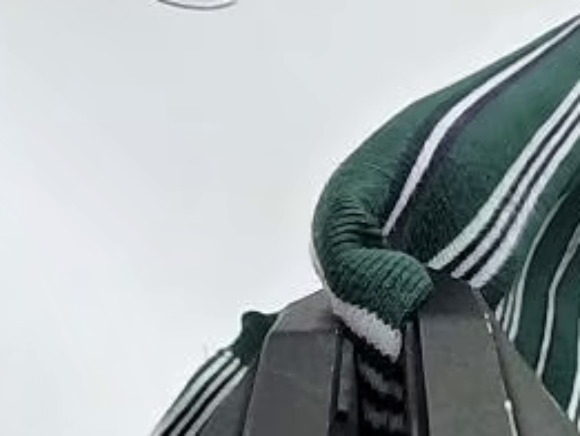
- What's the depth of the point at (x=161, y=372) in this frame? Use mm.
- 218 mm
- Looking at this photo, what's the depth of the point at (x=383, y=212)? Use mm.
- 94 mm
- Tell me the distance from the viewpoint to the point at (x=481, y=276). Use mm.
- 104 mm
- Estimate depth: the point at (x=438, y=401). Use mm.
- 65 mm
